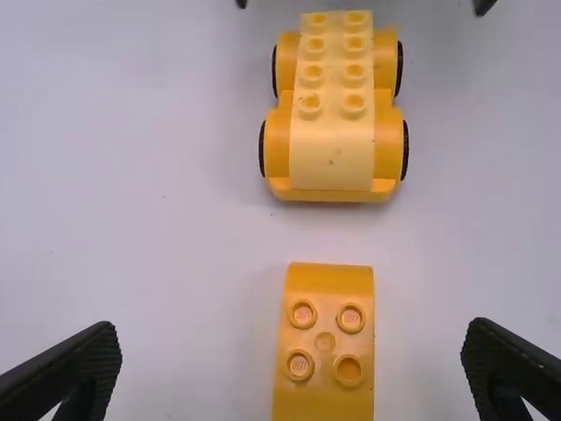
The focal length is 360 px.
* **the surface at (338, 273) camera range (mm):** 128
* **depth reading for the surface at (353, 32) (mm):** 152
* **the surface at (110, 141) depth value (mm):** 194
